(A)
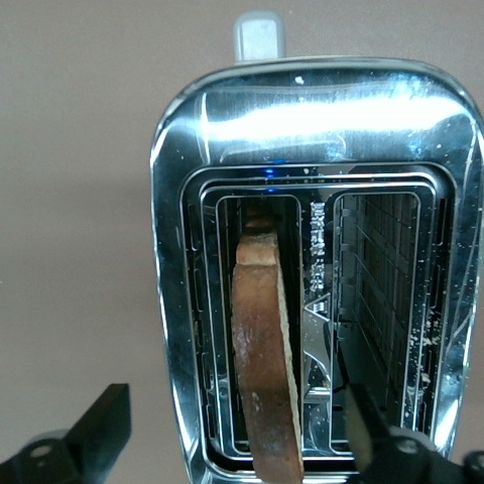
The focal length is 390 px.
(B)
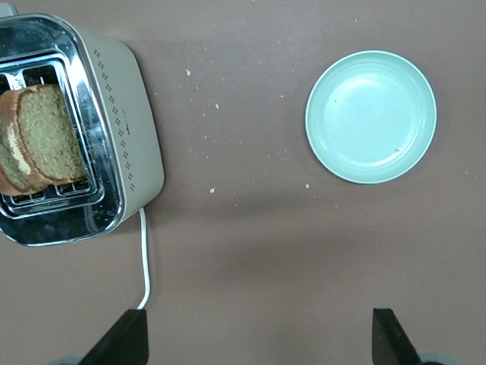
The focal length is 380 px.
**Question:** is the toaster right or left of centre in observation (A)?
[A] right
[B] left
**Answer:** A

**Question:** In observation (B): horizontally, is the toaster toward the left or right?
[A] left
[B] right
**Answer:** A

